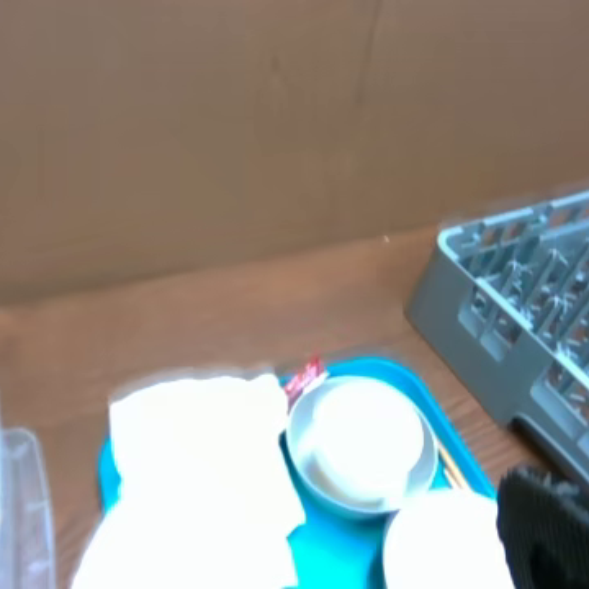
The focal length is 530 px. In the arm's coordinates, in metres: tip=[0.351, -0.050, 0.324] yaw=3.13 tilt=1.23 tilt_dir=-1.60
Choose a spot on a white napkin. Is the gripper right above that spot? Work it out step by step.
White napkin: at (203, 517)
Going straight down, the gripper lands: below the image
Offset right in the image ≈ -0.014 m
Offset up in the image ≈ 0.115 m
Image right, in the arm's axes = (cos(yaw), sin(yaw)) = (cos(3.13), sin(3.13)) = (-1.000, 0.012)
Image up, in the arm's axes = (-sin(yaw), cos(yaw)) = (-0.012, -1.000)
Move = offset right · image right + offset up · image up = -0.014 · (-1.000, 0.012) + 0.115 · (-0.012, -1.000) = (0.013, -0.115) m
New position = tip + move = (0.351, -0.050) + (0.013, -0.115) = (0.364, -0.165) m
Length of the move = √(0.013² + (-0.115)²) = 0.116 m
Lined up (within 0.02 m)? 0.116 ≥ 0.02, so no
